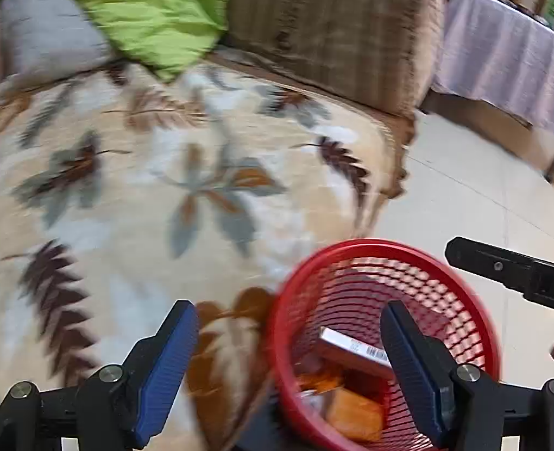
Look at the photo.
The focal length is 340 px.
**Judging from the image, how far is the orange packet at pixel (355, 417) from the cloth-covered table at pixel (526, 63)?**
1762 millimeters

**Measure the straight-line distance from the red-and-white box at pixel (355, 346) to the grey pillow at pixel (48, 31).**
705 millimeters

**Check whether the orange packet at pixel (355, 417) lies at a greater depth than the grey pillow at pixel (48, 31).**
No

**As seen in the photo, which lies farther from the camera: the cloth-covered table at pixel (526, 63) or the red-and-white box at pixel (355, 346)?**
The cloth-covered table

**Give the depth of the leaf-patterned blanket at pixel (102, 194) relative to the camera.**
317 millimeters

